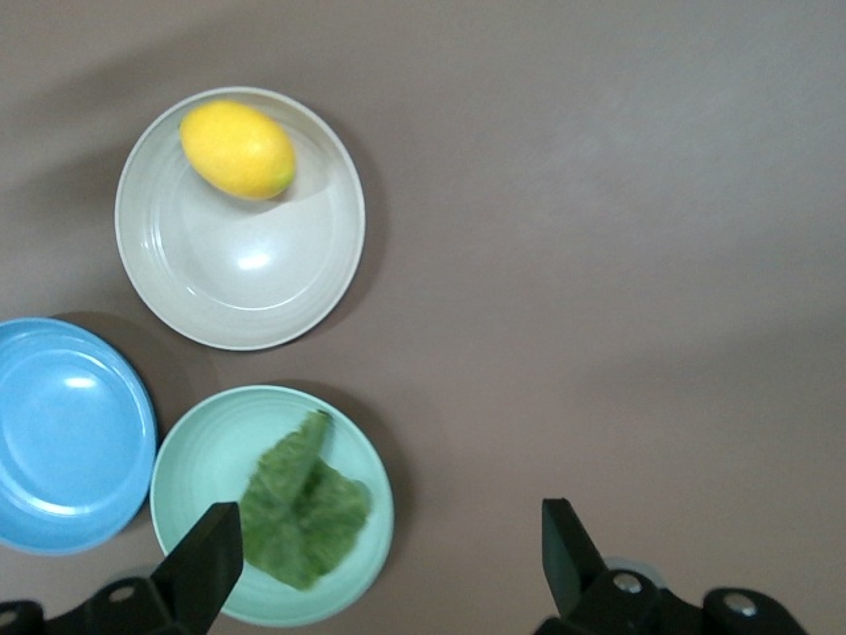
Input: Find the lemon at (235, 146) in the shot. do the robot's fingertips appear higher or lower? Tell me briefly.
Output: The robot's fingertips are lower in the shot.
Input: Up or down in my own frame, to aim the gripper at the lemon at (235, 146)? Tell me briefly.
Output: You'd move up.
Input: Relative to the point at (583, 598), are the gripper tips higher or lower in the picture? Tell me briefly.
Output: In the picture, the gripper tips appear higher than the point at (583, 598).
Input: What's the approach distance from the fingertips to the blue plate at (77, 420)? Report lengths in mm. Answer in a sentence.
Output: Along the gripper's pointing direction, the blue plate at (77, 420) lies ahead of the fingertips by 254 mm.
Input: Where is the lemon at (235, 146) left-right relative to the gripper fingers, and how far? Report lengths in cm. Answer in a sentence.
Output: The left/right gap between the gripper fingers and the lemon at (235, 146) measures 11.2 cm left.
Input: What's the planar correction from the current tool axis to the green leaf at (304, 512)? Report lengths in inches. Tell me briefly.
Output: The gripper should go 3.3 in left and 4.7 in down.
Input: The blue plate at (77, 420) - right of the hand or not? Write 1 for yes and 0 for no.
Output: 0
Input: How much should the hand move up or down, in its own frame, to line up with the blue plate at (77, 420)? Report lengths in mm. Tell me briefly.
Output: Move the gripper 53 mm down.
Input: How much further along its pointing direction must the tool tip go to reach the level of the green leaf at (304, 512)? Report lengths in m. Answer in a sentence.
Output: The forward offset of the green leaf at (304, 512) from the gripper's fingertips along the approach axis is 0.227 m.
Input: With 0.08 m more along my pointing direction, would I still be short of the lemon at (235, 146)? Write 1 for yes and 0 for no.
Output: 1
